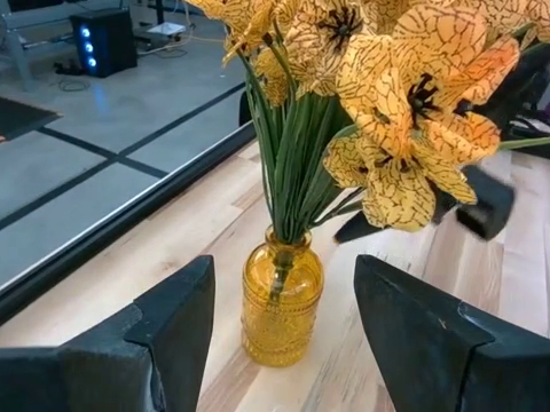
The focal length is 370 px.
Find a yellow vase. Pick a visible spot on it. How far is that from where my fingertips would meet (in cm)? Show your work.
Where the fingertips would meet: at (285, 274), depth ~ 11.0 cm
Yellow vase: at (281, 299), depth ~ 26.8 cm
Ahead = object depth - fingertip depth = 26.8 - 11.0 = 15.8 cm
Right of the fingertips ~ 1.2 cm
Down from the fingertips ~ 4.6 cm
Distance = sqrt(ahead**2 + right**2 + down**2) = sqrt(15.8**2 + 1.2**2 + 4.6**2) = 16.5 cm
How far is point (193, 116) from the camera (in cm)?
284.4
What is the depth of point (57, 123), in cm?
267.3
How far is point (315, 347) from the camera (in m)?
0.335
